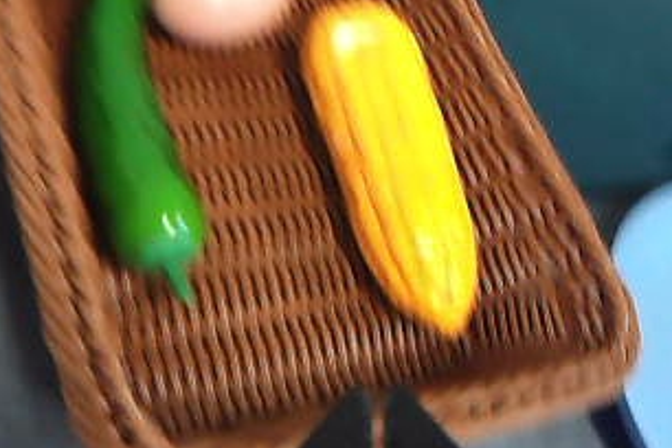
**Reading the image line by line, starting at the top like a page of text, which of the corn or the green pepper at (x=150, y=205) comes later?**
The green pepper

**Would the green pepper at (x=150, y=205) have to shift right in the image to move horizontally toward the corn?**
Yes

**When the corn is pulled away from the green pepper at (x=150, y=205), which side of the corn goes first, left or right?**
Right

